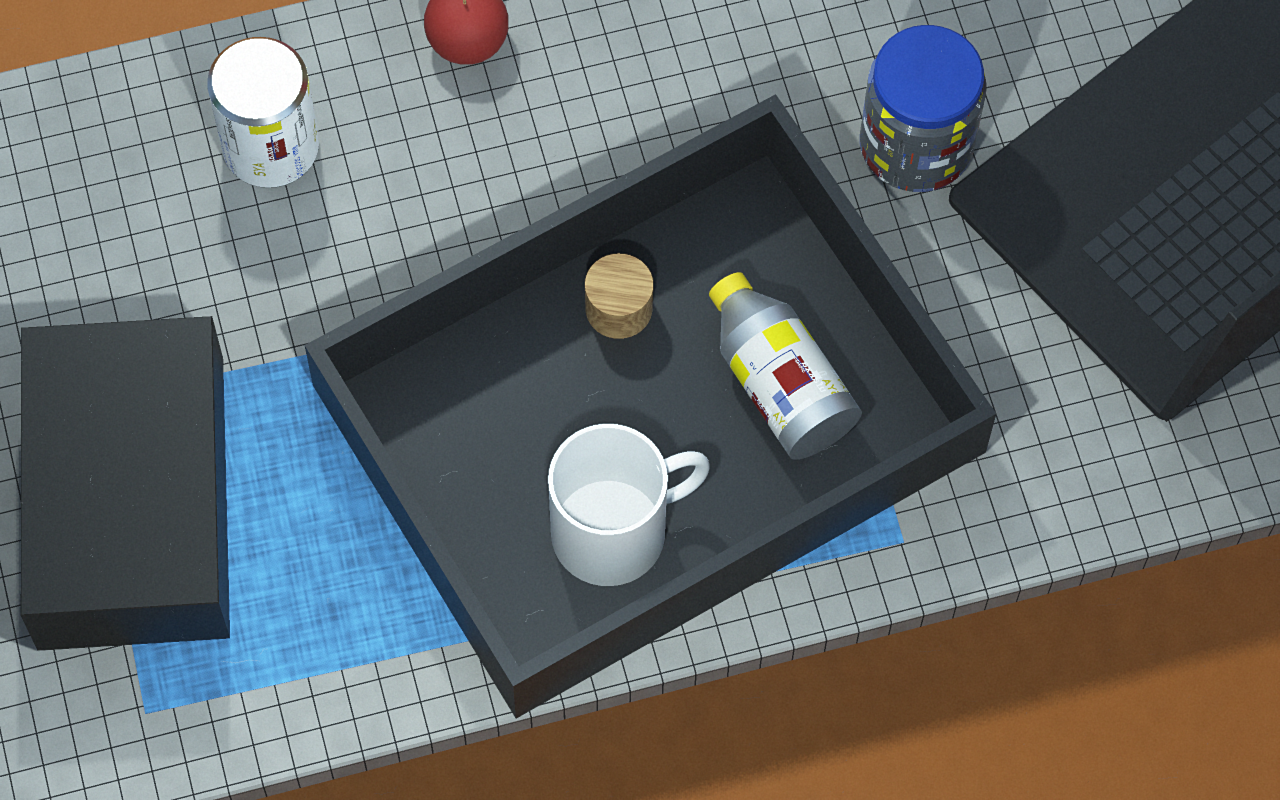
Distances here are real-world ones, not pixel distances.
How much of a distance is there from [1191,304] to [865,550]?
0.31 metres

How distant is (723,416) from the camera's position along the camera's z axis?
2516 mm

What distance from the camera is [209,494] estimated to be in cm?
240.9

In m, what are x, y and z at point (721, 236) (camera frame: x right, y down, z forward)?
(0.062, -0.123, 2.574)

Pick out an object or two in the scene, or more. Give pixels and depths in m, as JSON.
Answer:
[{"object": "cylinder", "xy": [618, 296], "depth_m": 2.508}, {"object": "box", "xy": [123, 484], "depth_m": 2.412}]

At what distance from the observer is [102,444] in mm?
2423

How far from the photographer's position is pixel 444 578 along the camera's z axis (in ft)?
7.88

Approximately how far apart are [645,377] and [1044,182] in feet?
1.12

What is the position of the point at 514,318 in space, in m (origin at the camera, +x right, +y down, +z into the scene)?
(-0.094, -0.061, 2.546)

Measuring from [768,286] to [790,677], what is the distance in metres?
0.72

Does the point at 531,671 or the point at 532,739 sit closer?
the point at 531,671

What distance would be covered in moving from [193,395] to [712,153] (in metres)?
0.43

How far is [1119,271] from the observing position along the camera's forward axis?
8.381ft

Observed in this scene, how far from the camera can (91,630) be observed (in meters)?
2.41

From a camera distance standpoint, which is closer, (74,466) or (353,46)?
(74,466)

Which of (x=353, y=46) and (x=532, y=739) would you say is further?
(x=532, y=739)

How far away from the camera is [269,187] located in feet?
8.48

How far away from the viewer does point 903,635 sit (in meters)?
3.20
